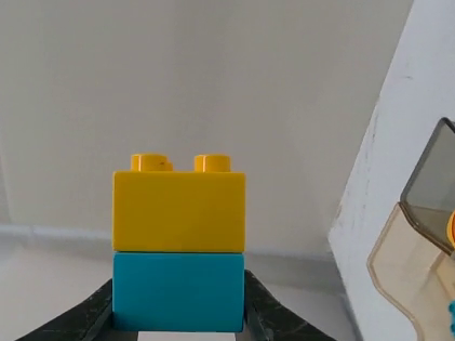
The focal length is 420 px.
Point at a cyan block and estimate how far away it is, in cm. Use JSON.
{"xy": [178, 290], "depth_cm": 10.2}
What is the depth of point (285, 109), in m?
0.60
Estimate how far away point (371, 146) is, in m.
0.60
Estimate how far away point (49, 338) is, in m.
0.09
